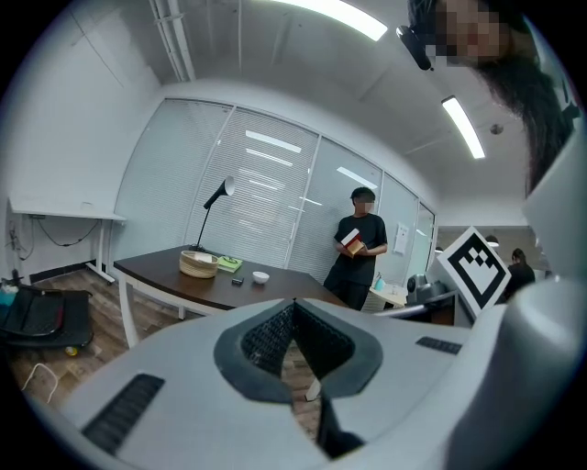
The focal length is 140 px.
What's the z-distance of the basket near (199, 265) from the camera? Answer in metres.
0.571 metres

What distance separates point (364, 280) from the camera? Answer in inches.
44.3 inches

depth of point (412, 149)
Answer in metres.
1.865 metres

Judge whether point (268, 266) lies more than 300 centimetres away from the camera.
nope

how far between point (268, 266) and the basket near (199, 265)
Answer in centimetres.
71.4 centimetres

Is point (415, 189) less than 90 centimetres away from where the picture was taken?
nope

